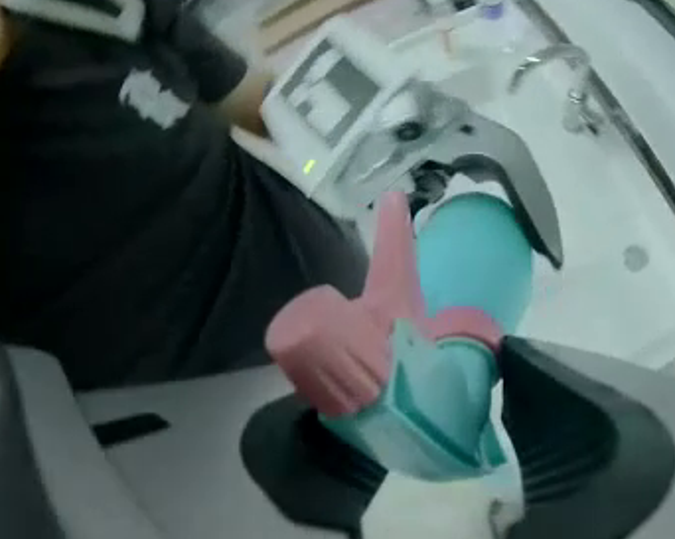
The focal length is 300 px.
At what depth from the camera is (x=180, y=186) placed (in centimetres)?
24.5

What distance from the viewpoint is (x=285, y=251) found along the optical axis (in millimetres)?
305

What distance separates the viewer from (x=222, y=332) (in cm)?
25.5

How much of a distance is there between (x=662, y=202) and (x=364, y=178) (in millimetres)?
583

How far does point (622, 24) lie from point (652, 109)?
0.47 meters

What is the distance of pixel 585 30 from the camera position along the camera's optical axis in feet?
2.57

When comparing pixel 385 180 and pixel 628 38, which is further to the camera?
pixel 628 38

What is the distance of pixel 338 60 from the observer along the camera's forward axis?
0.15 meters

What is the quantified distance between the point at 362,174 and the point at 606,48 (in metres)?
1.54

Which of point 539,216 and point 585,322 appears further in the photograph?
point 585,322

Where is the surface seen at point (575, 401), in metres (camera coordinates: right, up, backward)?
(0.057, -0.039, -0.062)

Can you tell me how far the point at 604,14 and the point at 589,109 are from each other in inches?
44.63

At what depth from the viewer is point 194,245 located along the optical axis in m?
0.25

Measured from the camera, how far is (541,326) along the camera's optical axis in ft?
1.55

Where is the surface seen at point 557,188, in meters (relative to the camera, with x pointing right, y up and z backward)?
(0.432, 0.148, -0.469)

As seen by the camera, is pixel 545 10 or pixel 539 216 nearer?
pixel 539 216

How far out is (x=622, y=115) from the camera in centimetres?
83.2

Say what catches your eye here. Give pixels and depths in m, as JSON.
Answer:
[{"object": "bottle", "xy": [474, 259], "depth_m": 0.135}]
